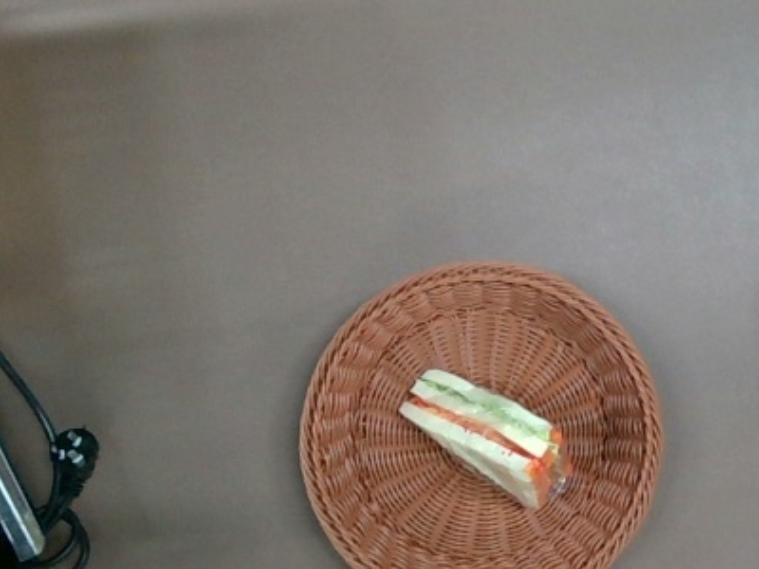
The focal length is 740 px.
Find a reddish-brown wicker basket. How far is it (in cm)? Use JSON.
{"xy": [422, 524], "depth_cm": 64.3}
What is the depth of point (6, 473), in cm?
54.6
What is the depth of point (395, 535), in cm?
63.6
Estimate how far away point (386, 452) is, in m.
0.637
